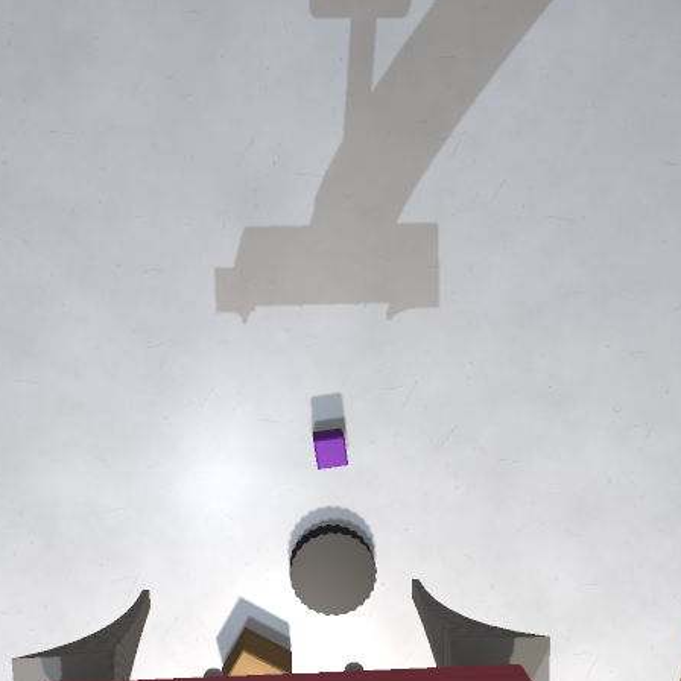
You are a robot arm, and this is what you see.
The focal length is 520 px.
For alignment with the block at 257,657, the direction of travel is left.
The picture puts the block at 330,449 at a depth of 34.3 centimetres.
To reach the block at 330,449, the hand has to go right.
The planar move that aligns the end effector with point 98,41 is 11.6 centimetres to the left and 25.7 centimetres up.
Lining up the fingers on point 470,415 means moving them 13.5 centimetres to the right and 0.8 centimetres up.
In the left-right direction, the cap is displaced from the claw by 3.8 centimetres to the right.
